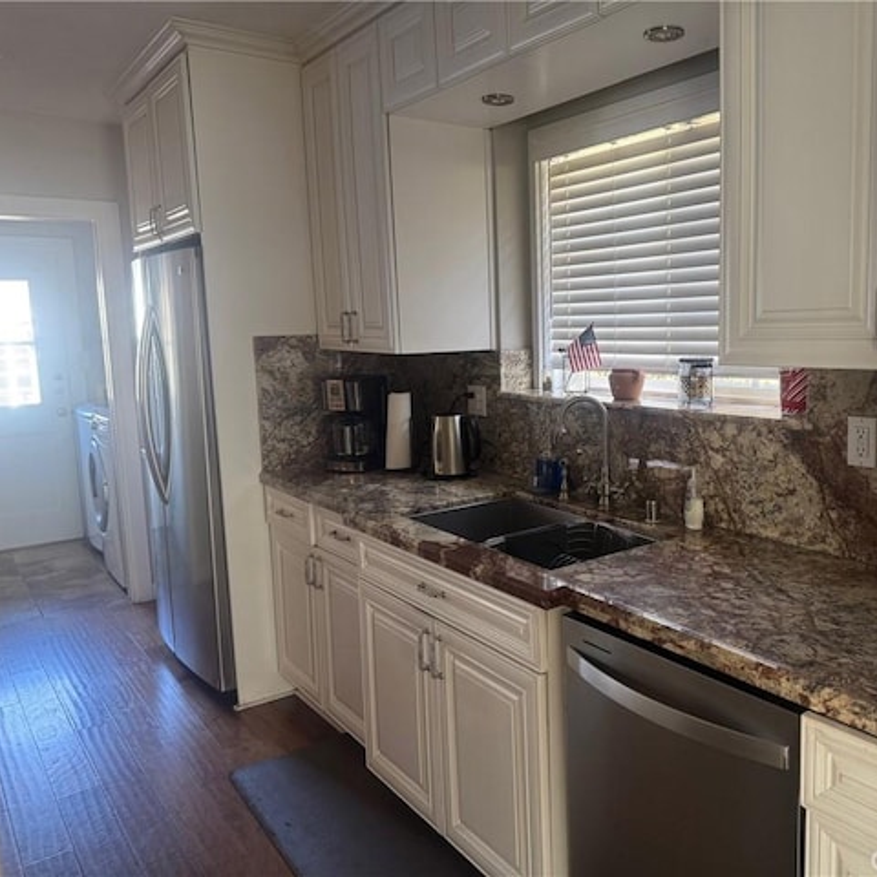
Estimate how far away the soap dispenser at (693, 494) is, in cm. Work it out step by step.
Endpoints: (694, 466), (693, 531)
Physical size: about 17.7 cm
Apparent size = sqrt((694 - 693)^2 + (531 - 466)^2) = 65 px
Focal length: about 810 px
Distance from the camera = focal length * physical size / apparent size = 810 * 17.7 / 65 = 220.6 cm
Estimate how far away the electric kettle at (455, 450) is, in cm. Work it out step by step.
Endpoints: (455, 413), (455, 478)
Physical size: about 24.1 cm
Apparent size = 478 - 413 = 65 px
Distance from the camera = focal length * physical size / apparent size = 810 * 24.1 / 65 = 300.3 cm
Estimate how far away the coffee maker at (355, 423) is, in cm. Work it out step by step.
Endpoints: (355, 374), (355, 471)
Physical size: about 39.8 cm
Apparent size = 471 - 374 = 97 px
Distance from the camera = focal length * physical size / apparent size = 810 * 39.8 / 97 = 332.4 cm
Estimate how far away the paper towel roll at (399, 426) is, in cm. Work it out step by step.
Endpoints: (399, 392), (399, 470)
Physical size: about 31.7 cm
Apparent size = 470 - 392 = 78 px
Distance from the camera = focal length * physical size / apparent size = 810 * 31.7 / 78 = 329.2 cm
